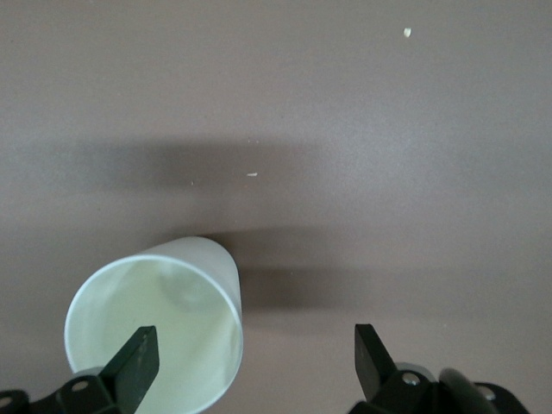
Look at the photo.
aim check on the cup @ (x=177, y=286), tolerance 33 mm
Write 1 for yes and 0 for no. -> 0
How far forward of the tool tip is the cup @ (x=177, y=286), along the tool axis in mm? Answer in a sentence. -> The gripper's remaining advance to be level with the cup @ (x=177, y=286) is 59 mm.
